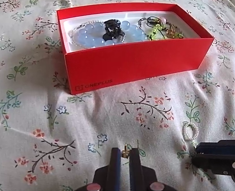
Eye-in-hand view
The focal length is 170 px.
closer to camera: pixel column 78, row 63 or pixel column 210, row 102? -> Pixel column 78, row 63, by the look of it.
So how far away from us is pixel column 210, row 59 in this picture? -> It's roughly 23.9 centimetres from the lens.
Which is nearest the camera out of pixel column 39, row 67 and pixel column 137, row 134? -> Going with pixel column 137, row 134.
